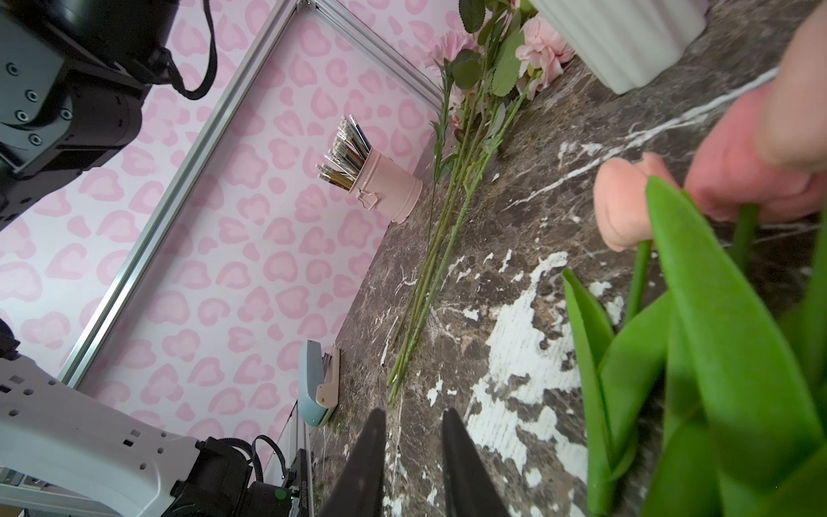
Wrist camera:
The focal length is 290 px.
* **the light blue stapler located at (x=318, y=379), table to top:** 59 mm
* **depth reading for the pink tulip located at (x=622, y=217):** 129 mm
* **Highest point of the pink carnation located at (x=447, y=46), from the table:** 108 mm
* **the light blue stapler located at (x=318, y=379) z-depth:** 458 mm
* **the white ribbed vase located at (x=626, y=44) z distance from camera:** 177 mm
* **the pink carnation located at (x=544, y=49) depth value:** 275 mm
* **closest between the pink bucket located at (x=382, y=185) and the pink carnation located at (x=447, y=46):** The pink carnation
